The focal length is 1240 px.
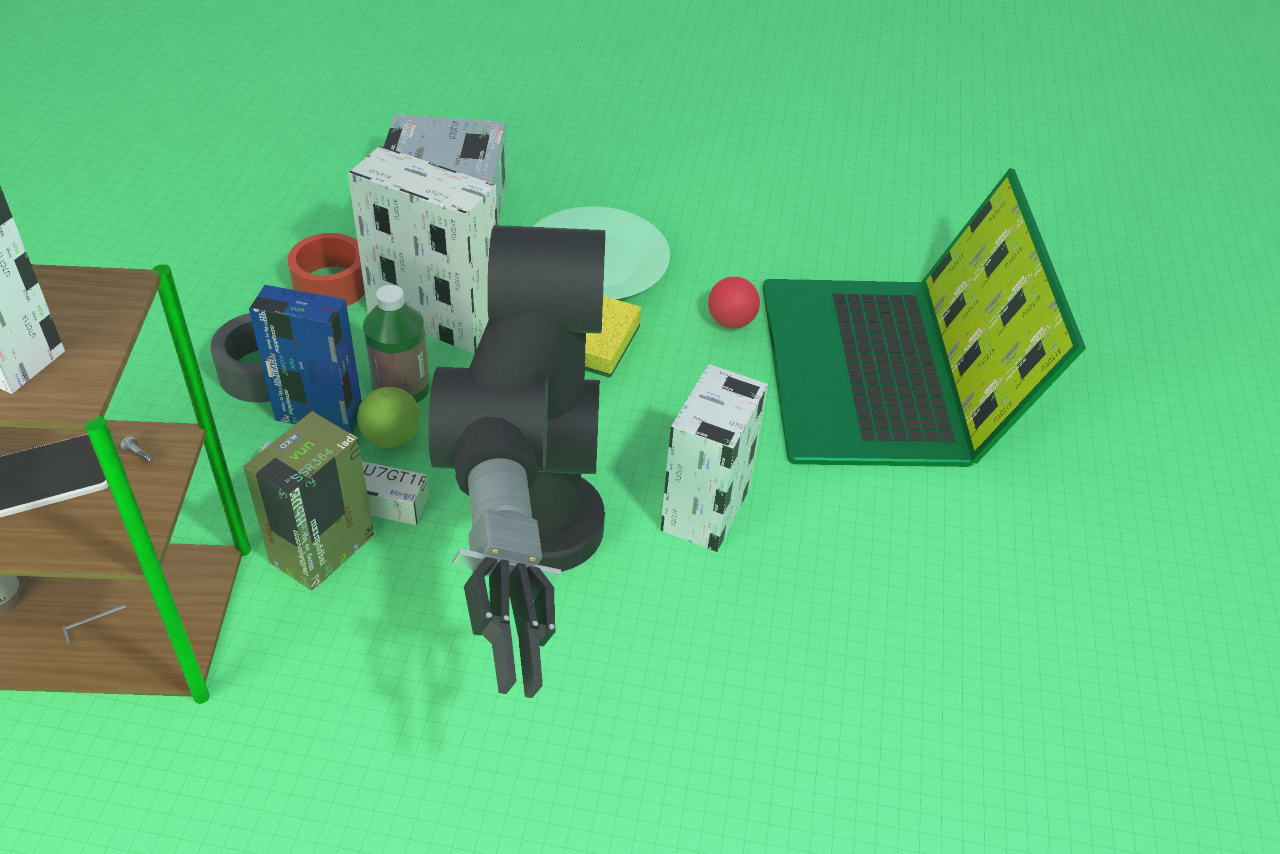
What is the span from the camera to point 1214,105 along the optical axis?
203.8cm

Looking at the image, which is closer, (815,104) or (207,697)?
(207,697)

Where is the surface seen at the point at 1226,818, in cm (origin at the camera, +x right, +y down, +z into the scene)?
(55.0, 36.7, 116.4)

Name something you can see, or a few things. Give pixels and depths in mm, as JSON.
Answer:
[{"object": "ball", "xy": [734, 302], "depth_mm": 1552}, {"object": "laptop", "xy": [924, 348], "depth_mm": 1574}]

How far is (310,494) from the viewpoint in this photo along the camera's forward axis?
3.948 ft

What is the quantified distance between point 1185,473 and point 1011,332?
27.1 cm

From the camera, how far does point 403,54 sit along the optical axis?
6.623ft

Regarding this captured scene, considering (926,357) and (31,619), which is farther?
(926,357)

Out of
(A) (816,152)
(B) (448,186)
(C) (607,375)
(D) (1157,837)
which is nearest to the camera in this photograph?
(D) (1157,837)

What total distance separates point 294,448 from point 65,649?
0.299 m

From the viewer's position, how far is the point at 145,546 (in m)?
1.017

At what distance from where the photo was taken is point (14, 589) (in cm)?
123.7

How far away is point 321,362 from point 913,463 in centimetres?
68.2

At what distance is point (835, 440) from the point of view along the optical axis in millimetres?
1457

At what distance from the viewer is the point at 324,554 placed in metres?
1.274

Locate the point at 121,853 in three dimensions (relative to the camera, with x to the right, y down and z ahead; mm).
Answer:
(-454, 373, 1087)

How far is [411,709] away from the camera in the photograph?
3.933 feet

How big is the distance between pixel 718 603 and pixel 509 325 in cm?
38.9
